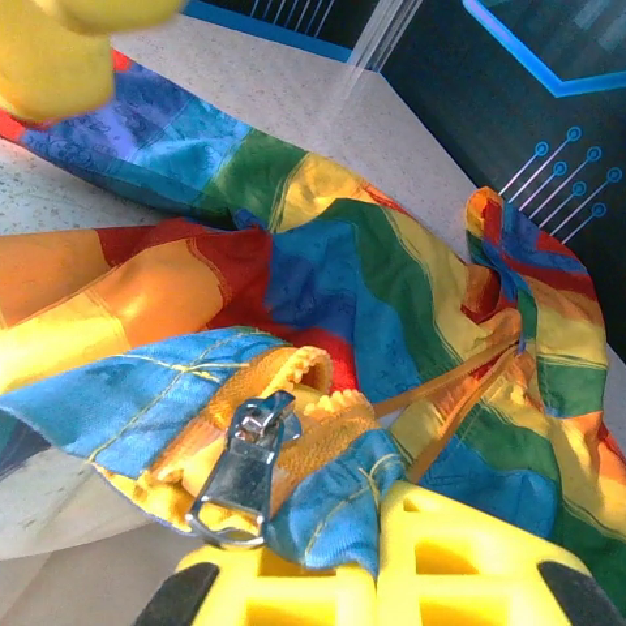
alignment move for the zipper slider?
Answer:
To center the zipper slider on the tool axis, the gripper moves 1.5 centimeters left and 2.8 centimeters up.
